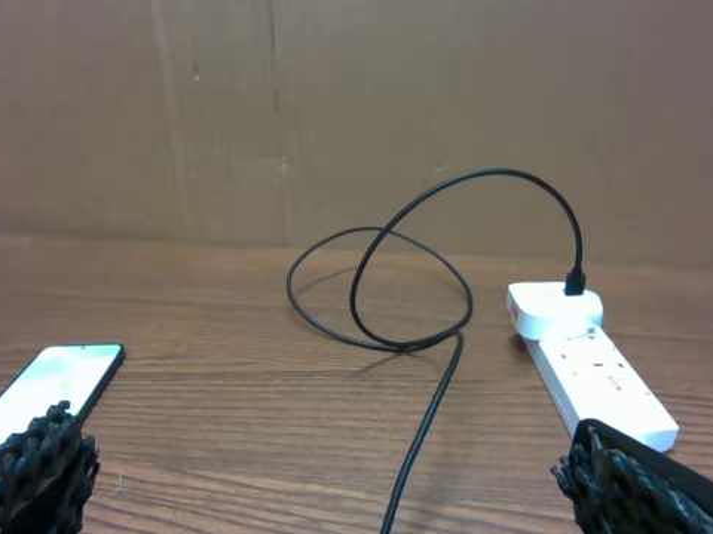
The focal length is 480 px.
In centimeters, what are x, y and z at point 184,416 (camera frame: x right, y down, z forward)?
(-13.0, 11.3, 35.9)

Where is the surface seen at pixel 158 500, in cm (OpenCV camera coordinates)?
(-12.3, 14.5, 29.2)

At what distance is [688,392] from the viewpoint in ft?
1.261

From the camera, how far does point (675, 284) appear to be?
546 millimetres

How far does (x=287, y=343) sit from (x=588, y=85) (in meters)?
0.420

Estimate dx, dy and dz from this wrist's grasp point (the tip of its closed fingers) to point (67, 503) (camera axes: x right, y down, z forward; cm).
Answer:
(-4.7, 0.8, -1.2)

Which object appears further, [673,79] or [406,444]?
[673,79]

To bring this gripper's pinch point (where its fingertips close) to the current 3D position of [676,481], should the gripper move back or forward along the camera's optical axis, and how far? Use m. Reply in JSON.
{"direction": "back", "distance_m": 0.025}

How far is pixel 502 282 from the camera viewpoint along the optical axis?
0.552 m

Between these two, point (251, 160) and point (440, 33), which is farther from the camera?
point (251, 160)

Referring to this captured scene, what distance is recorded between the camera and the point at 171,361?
42.1 centimetres

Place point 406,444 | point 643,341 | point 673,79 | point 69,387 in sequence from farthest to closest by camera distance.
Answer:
point 673,79, point 643,341, point 69,387, point 406,444

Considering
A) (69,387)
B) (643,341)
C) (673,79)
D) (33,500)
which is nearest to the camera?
(33,500)

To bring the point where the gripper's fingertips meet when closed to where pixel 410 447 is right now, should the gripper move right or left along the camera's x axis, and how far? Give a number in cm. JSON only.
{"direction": "right", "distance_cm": 4.1}

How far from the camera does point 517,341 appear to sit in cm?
44.7

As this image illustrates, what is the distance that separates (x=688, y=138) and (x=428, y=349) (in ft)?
1.243

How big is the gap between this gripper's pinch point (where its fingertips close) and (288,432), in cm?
26.7

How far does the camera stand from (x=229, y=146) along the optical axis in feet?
1.984

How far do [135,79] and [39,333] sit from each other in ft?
1.071

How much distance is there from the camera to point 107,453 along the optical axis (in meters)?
0.326

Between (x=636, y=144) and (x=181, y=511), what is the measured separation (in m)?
0.566

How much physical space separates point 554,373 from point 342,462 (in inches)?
6.87

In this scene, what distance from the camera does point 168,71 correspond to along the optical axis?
57.6 centimetres

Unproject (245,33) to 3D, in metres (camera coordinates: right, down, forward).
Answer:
(-0.127, -0.269, 0.546)

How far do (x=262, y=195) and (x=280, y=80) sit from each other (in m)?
0.145

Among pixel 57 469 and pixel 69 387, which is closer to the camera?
pixel 57 469

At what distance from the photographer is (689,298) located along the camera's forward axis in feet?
1.702
